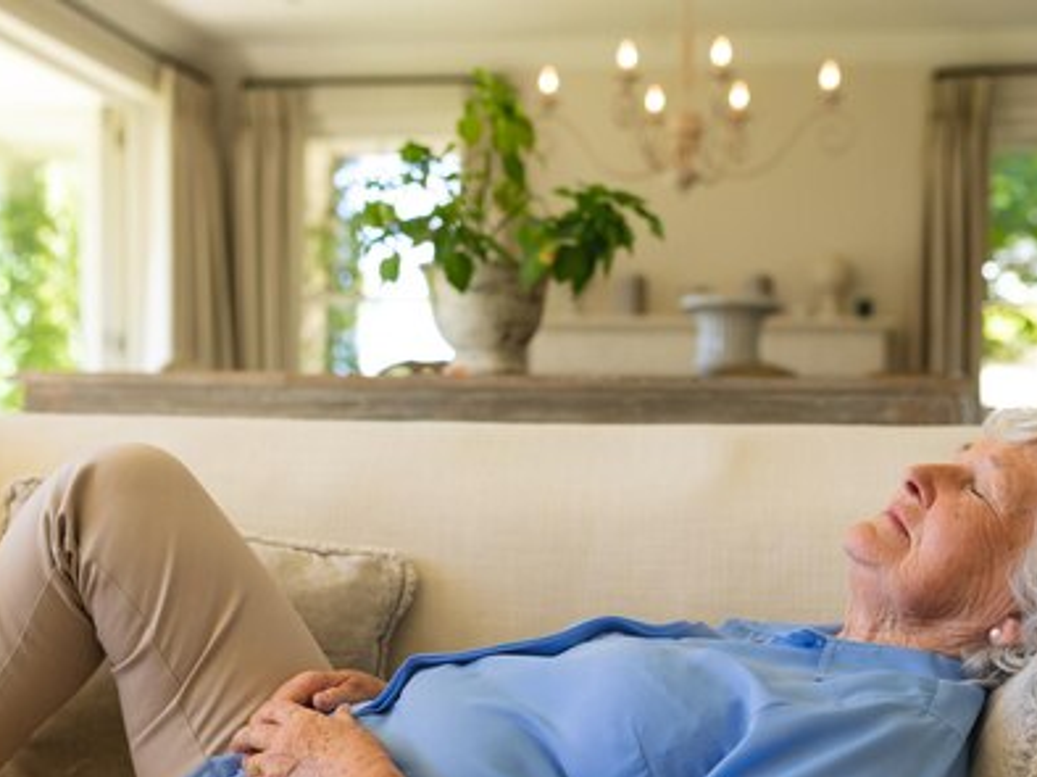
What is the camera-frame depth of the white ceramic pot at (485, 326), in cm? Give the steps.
Edges: (428, 294), (546, 294)
Physical size across the line of sight ~ 24.0 cm
Size in pixels = 546 - 428 = 118 px
Focal length ~ 1630 px
Depth = focal length * physical size / size in pixels = 1630 * 24.0 / 118 = 331.5 cm
